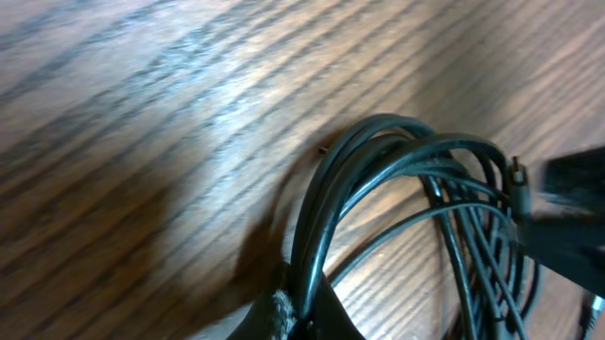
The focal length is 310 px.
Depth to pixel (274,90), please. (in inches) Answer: ~3.8 in.
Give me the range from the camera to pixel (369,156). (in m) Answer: ~0.098 m.
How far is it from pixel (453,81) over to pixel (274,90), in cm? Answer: ~8.7 cm.
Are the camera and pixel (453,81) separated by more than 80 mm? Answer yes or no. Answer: Yes.
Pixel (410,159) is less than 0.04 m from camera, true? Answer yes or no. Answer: No.
